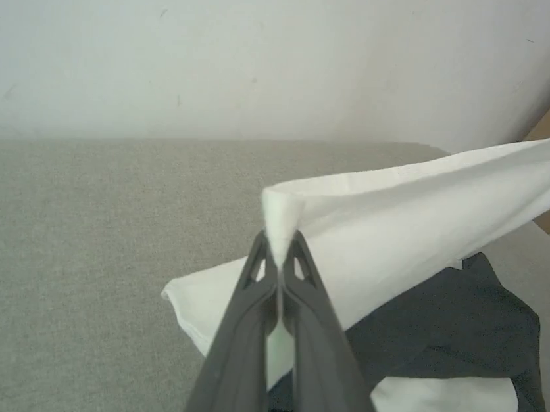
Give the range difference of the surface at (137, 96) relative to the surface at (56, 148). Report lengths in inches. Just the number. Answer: 5.3
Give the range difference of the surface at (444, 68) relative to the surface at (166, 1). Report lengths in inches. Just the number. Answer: 9.8
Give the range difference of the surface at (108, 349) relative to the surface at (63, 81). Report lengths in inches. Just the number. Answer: -9.1
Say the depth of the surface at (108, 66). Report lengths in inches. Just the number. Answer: 18.1
